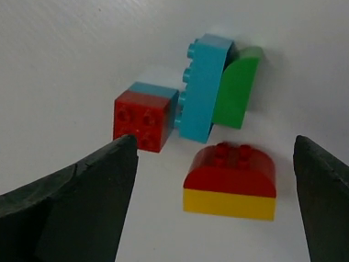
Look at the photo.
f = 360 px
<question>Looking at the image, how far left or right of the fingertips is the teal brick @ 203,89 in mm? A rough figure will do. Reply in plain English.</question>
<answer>Looks like 9 mm to the left.</answer>
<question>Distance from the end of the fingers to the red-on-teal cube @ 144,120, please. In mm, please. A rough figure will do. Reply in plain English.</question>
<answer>It measures 88 mm.</answer>
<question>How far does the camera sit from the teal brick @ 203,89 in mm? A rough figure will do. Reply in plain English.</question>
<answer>That's 219 mm.</answer>
